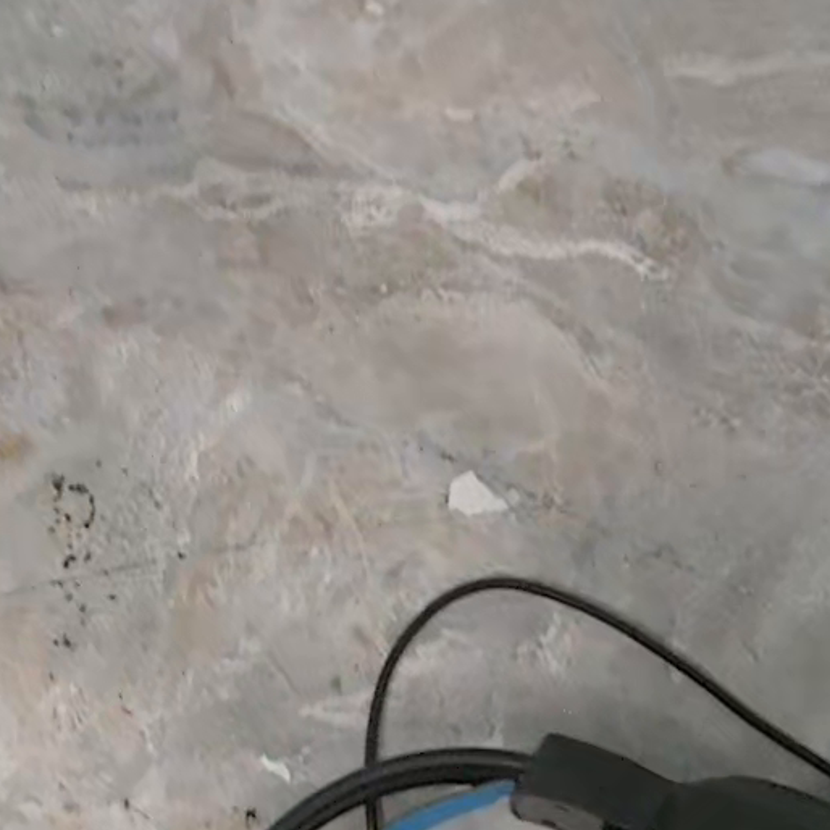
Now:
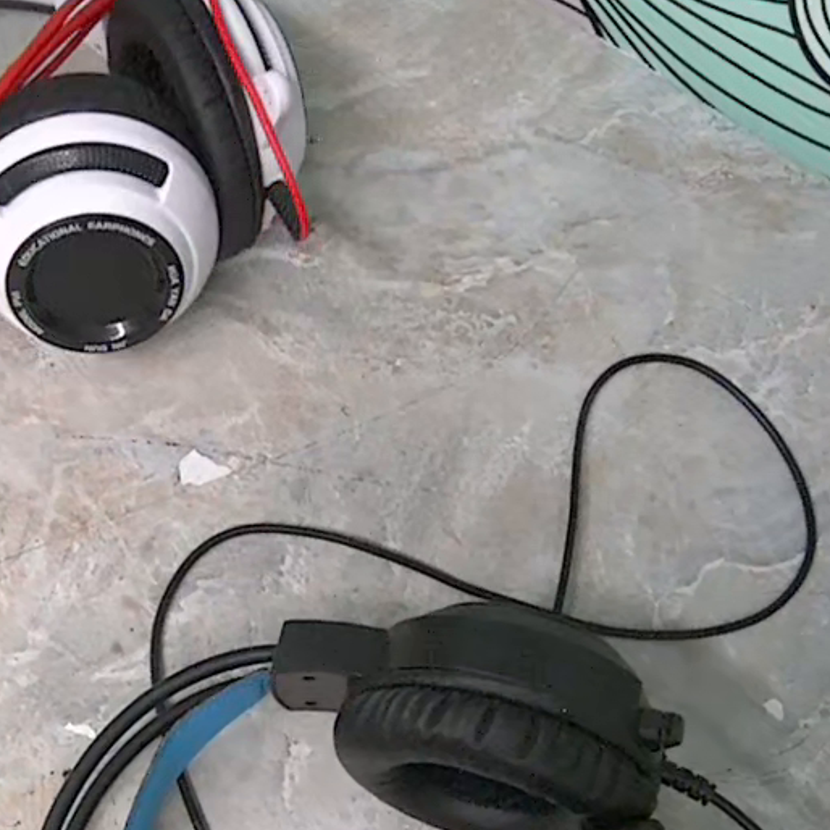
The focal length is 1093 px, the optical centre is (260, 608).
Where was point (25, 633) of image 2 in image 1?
[237, 639]
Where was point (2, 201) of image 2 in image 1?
moved
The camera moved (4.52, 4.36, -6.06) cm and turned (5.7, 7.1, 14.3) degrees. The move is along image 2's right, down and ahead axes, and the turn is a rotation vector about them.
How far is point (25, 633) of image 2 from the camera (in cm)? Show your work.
Match in image 1: (237, 639)
Lens distortion: small
With the camera's turn undone = (237, 639) rotated by (-5.7, -7.1, -14.3) degrees = (123, 770)
Disparity in y = 770 - 633 = 137 px
Pixels from centre = 770 - 608 = 162 px
Depth = (focal length · move down - pixels from centre · move ahead) / disparity = (1093 · 4.36 - 162 · (-6.06)) / 137 = (4765.48 - (-981.72)) / 137 = 5747.2 / 137 = 42.0 cm
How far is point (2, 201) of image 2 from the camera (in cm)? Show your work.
Match in image 1: it moved, so can't triangulate
Depth by eye ≈ 38.8 cm
